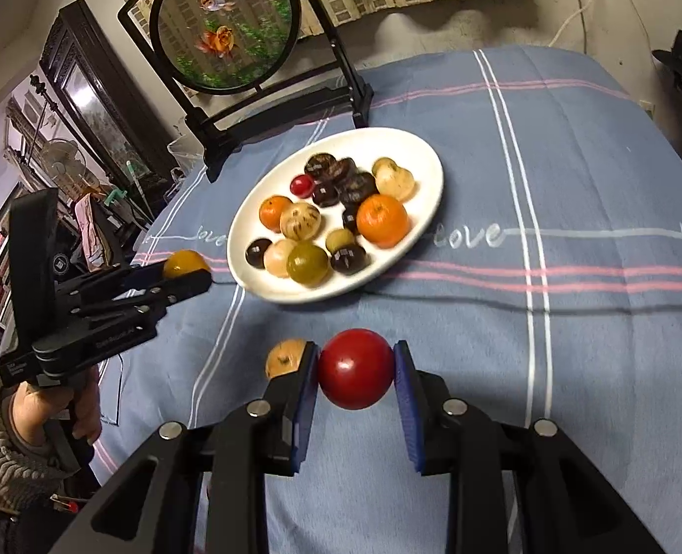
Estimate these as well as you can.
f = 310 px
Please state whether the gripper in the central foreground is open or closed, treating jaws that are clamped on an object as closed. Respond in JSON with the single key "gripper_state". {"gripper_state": "closed"}
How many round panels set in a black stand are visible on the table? There is one round panel set in a black stand.
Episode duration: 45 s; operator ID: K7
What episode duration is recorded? 45 s
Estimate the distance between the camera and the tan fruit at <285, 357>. Approximately 0.239 metres
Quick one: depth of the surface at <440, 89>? Approximately 0.397 metres
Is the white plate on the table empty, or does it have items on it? It has items on it.
